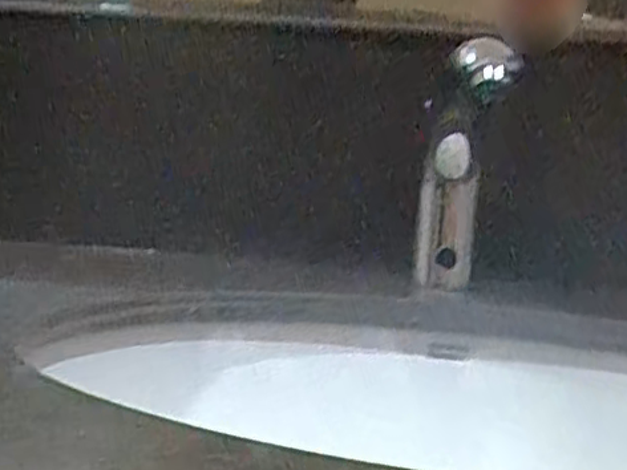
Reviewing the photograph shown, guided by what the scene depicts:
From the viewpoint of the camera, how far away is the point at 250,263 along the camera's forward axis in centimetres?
68.7

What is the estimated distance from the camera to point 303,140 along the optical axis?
616 mm

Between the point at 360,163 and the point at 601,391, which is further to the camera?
the point at 360,163

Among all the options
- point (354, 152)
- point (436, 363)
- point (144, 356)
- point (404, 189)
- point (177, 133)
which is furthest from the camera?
point (404, 189)

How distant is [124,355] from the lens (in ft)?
1.65

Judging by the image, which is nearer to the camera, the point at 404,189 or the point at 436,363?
the point at 436,363

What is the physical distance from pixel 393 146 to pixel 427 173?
6.1 centimetres

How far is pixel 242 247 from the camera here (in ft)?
2.18

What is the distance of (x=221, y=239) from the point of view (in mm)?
643

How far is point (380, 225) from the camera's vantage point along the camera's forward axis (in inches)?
28.41

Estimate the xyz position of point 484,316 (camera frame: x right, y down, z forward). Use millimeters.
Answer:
(116, 55, 557)

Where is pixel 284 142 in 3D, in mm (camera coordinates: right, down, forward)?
(-21, -69, 610)

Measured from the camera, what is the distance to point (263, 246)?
68.0cm

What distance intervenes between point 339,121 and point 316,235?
0.388 feet

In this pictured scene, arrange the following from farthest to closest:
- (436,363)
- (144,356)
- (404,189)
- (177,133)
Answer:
(404,189) → (436,363) → (144,356) → (177,133)

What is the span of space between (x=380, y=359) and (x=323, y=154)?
176 mm

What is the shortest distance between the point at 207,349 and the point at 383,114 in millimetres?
229

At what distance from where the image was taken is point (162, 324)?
1.674ft

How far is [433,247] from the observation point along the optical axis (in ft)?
2.09

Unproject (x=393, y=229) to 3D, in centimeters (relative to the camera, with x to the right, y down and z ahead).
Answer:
(7.2, -0.5, 73.3)

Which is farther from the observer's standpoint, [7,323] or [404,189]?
[404,189]

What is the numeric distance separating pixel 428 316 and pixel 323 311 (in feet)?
0.24

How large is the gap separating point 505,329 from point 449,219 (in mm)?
105
